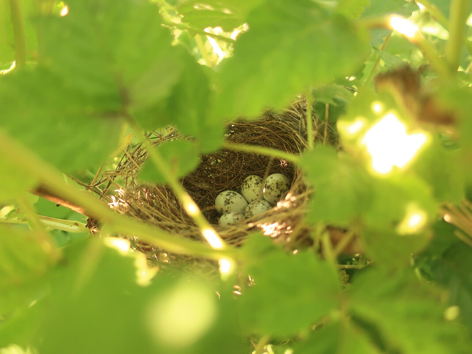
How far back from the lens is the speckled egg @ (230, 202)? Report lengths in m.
0.279

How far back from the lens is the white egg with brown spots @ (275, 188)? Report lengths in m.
0.264

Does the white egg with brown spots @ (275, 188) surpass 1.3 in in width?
no

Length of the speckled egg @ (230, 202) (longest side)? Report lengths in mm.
19

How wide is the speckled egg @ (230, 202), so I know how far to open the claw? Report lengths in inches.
0.5

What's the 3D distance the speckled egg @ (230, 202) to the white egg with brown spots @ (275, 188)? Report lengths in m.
0.031

